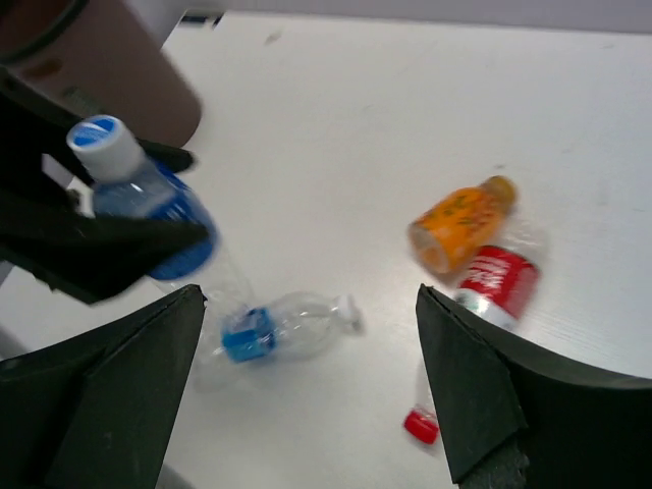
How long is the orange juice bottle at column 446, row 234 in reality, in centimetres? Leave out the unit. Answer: 12.7
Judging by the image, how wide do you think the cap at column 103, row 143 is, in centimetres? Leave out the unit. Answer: 3.1
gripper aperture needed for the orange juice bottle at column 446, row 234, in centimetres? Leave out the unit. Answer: 6.0
